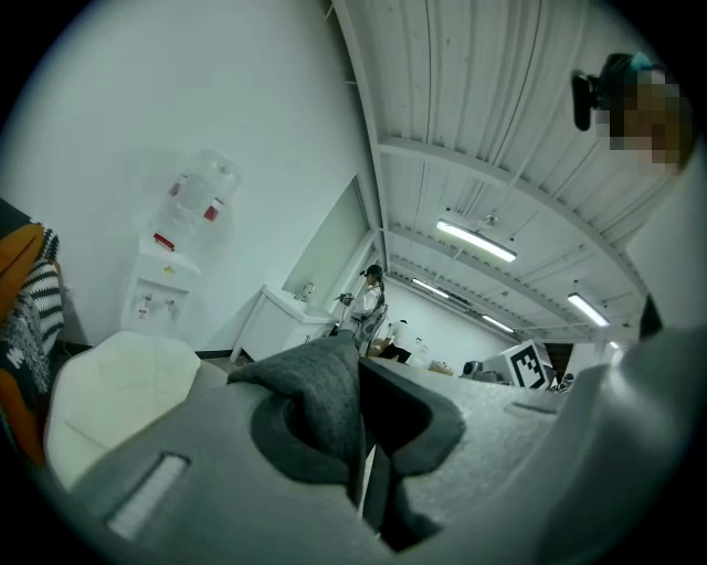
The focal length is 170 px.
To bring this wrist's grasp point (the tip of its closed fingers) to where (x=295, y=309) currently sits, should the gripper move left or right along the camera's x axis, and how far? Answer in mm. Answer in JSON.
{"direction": "left", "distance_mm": 467}

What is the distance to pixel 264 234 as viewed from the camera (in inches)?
45.91

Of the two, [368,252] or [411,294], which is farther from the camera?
[411,294]

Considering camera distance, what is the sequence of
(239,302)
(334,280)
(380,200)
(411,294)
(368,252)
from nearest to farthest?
(239,302), (380,200), (334,280), (368,252), (411,294)

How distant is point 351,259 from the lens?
3218mm

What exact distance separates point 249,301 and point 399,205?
261.1cm

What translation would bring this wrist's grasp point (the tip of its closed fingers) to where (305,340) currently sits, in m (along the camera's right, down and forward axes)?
(-0.454, 0.524, 1.385)

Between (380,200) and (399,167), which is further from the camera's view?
(380,200)

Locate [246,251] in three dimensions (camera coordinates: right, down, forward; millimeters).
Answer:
(-772, -209, 1093)

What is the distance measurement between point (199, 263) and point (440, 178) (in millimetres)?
2493

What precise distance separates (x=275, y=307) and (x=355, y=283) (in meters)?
2.86

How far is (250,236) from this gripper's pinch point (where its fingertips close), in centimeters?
126.0

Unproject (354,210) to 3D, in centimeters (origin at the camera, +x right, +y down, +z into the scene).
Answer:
(2.0, -106.3, 243.7)

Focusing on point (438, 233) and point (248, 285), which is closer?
point (248, 285)

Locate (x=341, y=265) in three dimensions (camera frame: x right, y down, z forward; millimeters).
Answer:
(-193, -255, 2959)

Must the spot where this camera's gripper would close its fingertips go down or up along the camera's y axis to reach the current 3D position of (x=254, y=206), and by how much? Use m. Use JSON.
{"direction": "up", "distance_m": 0.549}

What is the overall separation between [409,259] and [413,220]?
5.717 ft

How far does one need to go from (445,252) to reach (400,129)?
220.6 centimetres

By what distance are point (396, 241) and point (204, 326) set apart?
3778mm

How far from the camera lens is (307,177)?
1.25 m

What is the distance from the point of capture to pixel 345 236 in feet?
8.51

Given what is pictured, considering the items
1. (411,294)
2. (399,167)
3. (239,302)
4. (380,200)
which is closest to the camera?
(239,302)

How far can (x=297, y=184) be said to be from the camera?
1.21 metres

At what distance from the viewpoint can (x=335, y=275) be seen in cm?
290.6

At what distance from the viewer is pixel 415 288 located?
4829 millimetres

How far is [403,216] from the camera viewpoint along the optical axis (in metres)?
2.87

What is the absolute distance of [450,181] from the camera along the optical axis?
168.4 centimetres
